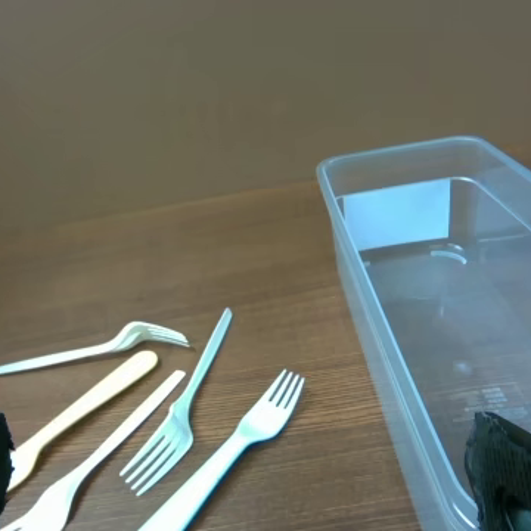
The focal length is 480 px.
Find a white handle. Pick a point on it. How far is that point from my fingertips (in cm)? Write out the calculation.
Where the fingertips would meet: pixel (236, 436), depth ≈ 9.5 cm
White handle: pixel (140, 363), depth ≈ 36.8 cm
Forward = object depth - fingertip depth = 36.8 - 9.5 = 27.3 cm
Right of the fingertips ≈ -7.6 cm
Down from the fingertips ≈ 4.0 cm
Distance = sqrt(forward^2 + right^2 + down^2) = sqrt(27.3^2 + (-7.6)^2 + 4.0^2) = 28.6 cm
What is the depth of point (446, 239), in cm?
42.1
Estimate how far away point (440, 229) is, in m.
0.418
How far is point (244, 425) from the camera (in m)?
0.300
